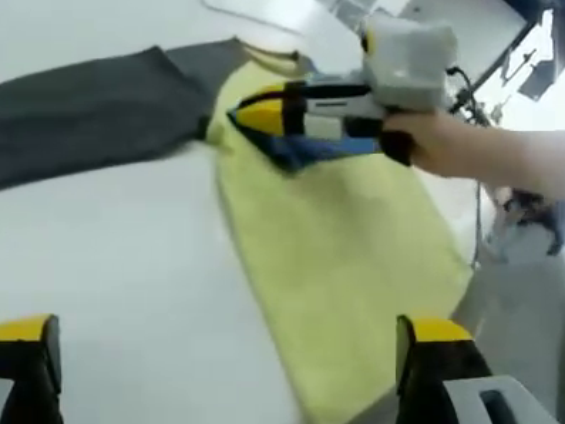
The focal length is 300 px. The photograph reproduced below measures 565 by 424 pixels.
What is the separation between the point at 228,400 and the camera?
144 millimetres

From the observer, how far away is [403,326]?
10.2 centimetres

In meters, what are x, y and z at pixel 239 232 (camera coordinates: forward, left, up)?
(0.208, 0.029, -0.014)

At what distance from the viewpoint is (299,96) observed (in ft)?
0.868

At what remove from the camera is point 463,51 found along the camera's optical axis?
12.087 feet

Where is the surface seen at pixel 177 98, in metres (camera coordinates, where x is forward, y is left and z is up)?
(0.248, 0.093, 0.103)

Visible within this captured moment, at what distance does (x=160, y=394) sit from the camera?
4.96 inches

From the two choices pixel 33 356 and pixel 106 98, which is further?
pixel 106 98

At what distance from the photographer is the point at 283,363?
17.5 cm

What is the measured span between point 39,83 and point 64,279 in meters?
0.172

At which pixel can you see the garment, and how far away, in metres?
[342, 242], 0.264 metres

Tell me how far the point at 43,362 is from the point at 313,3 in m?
1.296

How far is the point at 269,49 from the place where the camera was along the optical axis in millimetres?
436

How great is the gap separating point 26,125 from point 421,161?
0.335 meters

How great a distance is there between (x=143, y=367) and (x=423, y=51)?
27.1 centimetres

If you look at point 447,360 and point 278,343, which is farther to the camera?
point 278,343

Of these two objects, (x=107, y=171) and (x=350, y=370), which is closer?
(x=107, y=171)

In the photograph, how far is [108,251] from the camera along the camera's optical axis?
150 millimetres
